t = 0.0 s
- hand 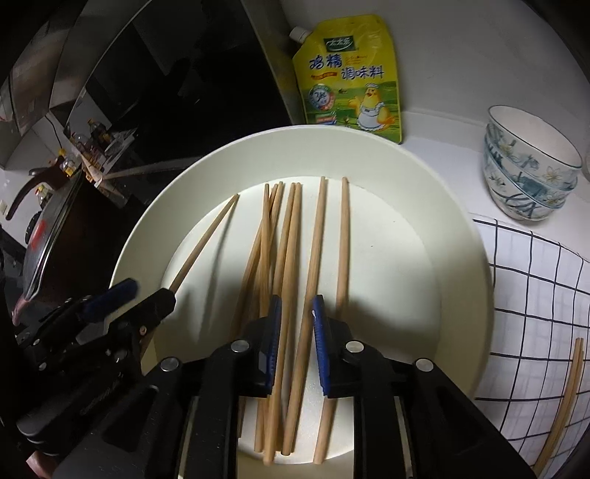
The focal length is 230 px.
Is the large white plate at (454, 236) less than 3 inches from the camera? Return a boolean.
False
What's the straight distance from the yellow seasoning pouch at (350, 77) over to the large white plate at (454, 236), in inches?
About 8.6 inches
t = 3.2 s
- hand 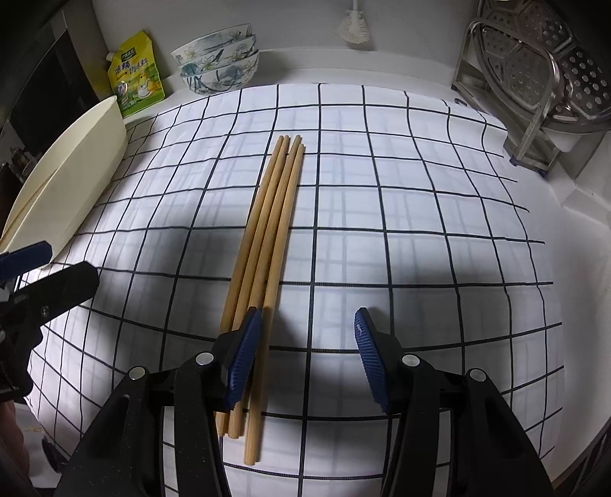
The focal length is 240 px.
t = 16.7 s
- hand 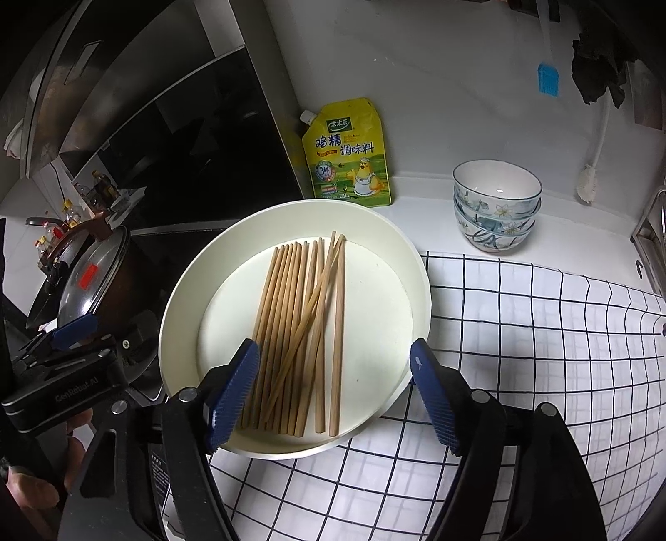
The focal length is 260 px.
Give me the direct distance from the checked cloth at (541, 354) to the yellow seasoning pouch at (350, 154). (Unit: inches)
About 14.6 inches
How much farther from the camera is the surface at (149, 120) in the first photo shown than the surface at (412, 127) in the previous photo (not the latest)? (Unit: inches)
5.1 inches
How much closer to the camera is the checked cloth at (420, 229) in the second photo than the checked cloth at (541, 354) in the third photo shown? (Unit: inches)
2.3 inches
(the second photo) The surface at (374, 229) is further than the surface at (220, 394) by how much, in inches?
About 3.4 inches
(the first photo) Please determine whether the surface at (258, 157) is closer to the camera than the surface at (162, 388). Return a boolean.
False
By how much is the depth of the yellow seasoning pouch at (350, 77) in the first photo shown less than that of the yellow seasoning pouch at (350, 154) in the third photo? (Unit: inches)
5.7 inches
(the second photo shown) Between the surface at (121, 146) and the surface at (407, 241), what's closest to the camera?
The surface at (407, 241)
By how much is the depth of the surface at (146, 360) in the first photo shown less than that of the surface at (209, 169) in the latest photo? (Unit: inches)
7.9 inches
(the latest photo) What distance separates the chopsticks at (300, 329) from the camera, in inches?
About 10.5 inches
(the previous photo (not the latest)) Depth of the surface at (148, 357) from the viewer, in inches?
About 4.7 inches
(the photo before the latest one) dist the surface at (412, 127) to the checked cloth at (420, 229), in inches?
About 5.1 inches
